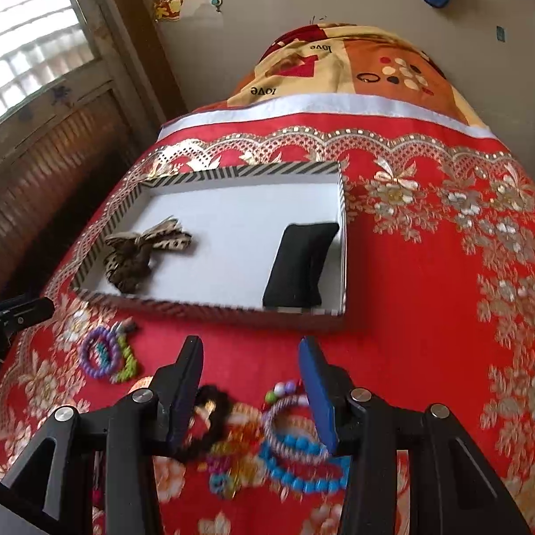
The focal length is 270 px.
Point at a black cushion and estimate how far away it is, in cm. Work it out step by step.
Pixel: (304, 247)
Opposite edges: (275, 258), (322, 270)
Apparent size = √((322 − 275)² + (270 − 258)²) = 49 px
Real size ≈ 4.5 cm
Distance from the camera = focal length × real size / apparent size = 270 × 4.5 / 49 = 24.8 cm
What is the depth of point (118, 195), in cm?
49.6
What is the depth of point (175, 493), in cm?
16.8
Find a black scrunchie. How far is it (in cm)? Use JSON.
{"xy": [203, 444], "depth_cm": 18.8}
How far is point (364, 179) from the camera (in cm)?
34.4
